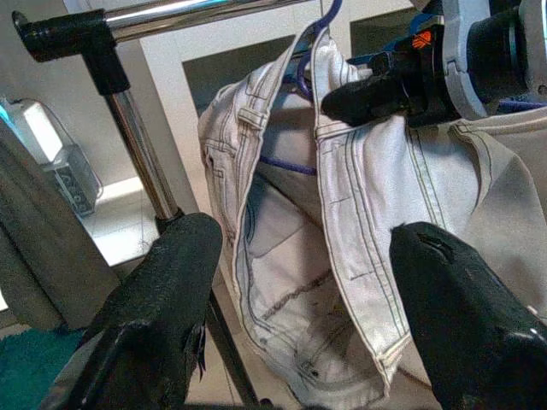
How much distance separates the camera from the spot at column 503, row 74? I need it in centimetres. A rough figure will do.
19 cm.

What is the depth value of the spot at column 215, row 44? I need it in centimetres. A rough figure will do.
64 cm.

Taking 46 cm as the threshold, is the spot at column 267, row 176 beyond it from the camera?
No.

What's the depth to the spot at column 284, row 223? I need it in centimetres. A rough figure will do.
37 cm.

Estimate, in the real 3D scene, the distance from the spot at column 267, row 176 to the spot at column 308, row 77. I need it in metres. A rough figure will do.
0.11 m.

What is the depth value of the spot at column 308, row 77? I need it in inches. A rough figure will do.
12 in.

